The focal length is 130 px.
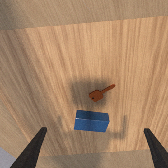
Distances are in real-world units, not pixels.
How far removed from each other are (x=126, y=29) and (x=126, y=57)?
3.6 cm

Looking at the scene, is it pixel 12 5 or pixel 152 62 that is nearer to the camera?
pixel 12 5

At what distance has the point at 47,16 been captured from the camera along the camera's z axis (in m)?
0.148

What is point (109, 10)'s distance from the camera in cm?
14.1

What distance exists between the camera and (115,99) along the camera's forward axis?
0.213 m

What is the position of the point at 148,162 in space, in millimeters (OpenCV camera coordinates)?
(178, 216, 337)

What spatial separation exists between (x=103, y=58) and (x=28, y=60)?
0.334 feet

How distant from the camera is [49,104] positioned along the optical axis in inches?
8.80

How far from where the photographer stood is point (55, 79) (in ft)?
0.639

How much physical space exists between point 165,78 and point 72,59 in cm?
14.2

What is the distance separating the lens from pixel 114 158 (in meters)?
0.325

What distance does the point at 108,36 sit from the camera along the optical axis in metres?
0.157

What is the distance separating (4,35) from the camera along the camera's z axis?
0.533 feet

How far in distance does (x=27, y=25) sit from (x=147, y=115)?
9.38 inches

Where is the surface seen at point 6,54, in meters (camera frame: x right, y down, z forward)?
(-0.101, -0.038, 0.176)
